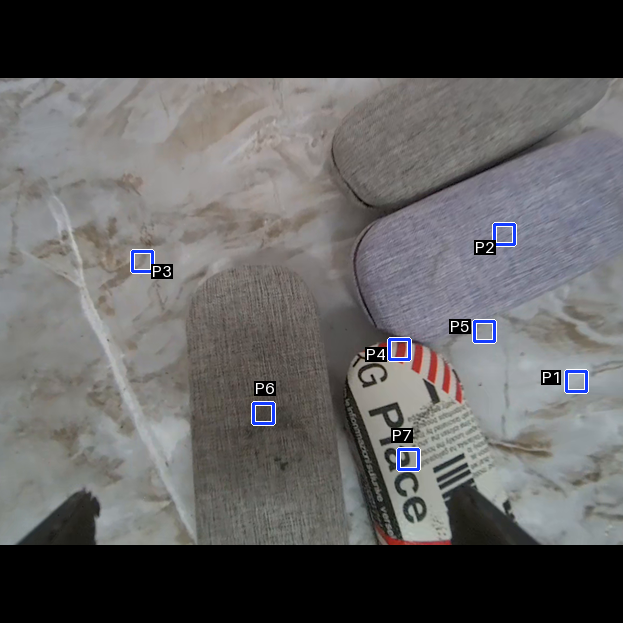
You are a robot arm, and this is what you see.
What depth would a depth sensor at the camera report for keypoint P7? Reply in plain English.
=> Keypoint P7 sits about 0.151m away.
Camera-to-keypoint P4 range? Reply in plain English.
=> I'd say 0.166m.
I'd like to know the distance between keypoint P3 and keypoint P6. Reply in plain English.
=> Around 0.099m, point to point.
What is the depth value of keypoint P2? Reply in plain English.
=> Close to 0.181m.
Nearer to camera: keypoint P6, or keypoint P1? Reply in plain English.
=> I'd say keypoint P6.
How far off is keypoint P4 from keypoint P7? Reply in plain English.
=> About 0.042m.
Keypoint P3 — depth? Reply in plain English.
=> Maybe 0.181m.
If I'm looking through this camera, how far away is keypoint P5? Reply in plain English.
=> About 0.204m from the camera.
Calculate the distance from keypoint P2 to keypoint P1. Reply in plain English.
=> Around 0.086m.
